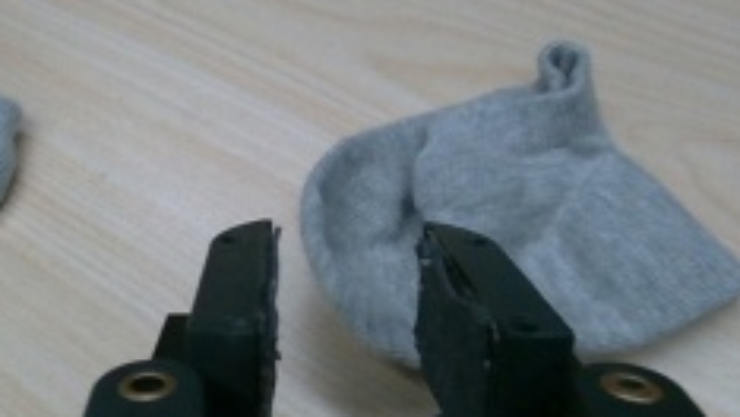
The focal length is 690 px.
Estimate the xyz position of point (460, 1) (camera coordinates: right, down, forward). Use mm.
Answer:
(29, -68, 233)

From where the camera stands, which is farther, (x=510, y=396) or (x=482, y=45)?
(x=482, y=45)

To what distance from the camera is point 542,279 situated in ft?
0.523

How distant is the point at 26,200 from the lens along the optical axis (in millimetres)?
178

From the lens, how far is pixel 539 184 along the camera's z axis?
171 mm

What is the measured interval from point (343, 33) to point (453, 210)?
3.49 inches

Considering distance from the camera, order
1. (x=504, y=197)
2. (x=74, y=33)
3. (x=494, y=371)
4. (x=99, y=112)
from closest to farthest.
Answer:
1. (x=494, y=371)
2. (x=504, y=197)
3. (x=99, y=112)
4. (x=74, y=33)

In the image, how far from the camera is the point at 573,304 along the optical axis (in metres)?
0.156

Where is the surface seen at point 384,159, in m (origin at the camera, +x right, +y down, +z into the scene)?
(0.003, -0.012, 0.175)

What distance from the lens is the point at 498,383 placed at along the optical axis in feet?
0.242

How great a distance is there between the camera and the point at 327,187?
155 millimetres

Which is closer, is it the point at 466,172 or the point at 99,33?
the point at 466,172

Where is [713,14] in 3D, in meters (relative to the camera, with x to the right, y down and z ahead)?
(0.107, -0.061, 0.233)

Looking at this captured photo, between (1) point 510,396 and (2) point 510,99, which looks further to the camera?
(2) point 510,99

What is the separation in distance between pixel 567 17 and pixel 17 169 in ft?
0.574

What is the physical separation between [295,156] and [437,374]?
0.110 meters

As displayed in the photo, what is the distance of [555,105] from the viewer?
17.7 centimetres

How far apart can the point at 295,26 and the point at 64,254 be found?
0.104 meters

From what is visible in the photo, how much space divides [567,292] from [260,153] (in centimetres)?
8.8

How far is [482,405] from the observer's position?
7.5 centimetres

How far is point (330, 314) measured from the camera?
0.534 feet

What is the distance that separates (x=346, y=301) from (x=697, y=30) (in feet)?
0.517

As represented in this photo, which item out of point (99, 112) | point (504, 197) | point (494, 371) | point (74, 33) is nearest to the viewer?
point (494, 371)
